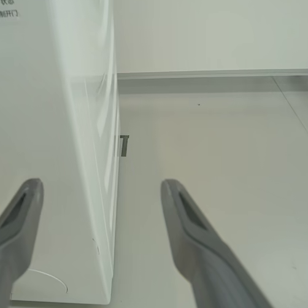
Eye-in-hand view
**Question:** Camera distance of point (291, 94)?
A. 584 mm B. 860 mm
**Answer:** B

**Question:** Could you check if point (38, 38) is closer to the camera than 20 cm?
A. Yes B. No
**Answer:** A

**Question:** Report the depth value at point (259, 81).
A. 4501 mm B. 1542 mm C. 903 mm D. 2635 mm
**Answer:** C

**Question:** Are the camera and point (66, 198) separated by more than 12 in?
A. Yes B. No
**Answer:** B

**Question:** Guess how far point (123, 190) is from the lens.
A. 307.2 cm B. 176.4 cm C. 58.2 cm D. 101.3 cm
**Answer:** C

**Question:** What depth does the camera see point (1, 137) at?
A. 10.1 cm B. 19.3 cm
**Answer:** B

